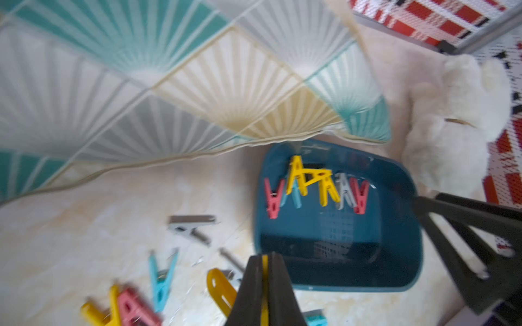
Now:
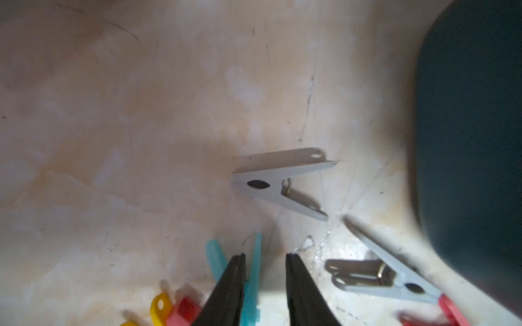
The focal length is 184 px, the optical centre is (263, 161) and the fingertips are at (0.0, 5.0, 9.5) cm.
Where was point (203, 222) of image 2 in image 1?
[149, 246]
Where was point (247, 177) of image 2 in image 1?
[176, 225]
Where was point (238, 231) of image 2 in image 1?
[166, 252]
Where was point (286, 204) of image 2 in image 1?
[192, 240]
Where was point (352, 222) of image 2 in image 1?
[223, 251]
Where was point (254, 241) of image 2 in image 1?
[173, 257]
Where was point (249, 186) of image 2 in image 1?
[176, 230]
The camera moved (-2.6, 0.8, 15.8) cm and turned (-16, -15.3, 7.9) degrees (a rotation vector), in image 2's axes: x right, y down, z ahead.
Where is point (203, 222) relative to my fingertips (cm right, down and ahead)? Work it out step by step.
Same point in image 1: (149, 246)
Lens distortion: small, but non-square pixels can throw off triangulation
Depth by eye ≈ 10.7 cm
Right of the camera = (x − centre x) × depth / focal length = (203 − 263) × 10.7 / 184 = -3.5 cm
Down from the camera = (y − centre y) × depth / focal length = (222 − 161) × 10.7 / 184 = 3.5 cm
From the fingertips = (right, down, depth) − fingertips = (-3.5, 3.5, 10.7) − (0.0, 5.0, 9.5) = (-3.5, -1.5, 1.2) cm
Would the fingertips close on that exact spot? no
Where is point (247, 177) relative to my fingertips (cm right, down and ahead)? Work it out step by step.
Same point in image 1: (176, 225)
Lens distortion: small
With the camera's turn undone = (176, 225) rotated by (16, 15.3, -7.9) degrees = (239, 175)
Shift in x = 239 − 247 = -8 px, too small to triangulate
Depth by eye ≈ 9.6 cm
Right of the camera = (x − centre x) × depth / focal length = (247 − 263) × 9.6 / 184 = -0.8 cm
Down from the camera = (y − centre y) × depth / focal length = (177 − 161) × 9.6 / 184 = 0.8 cm
From the fingertips = (right, down, depth) − fingertips = (-0.8, 0.8, 9.6) − (0.0, 5.0, 9.5) = (-0.8, -4.2, 0.1) cm
Would the fingertips close on that exact spot? no
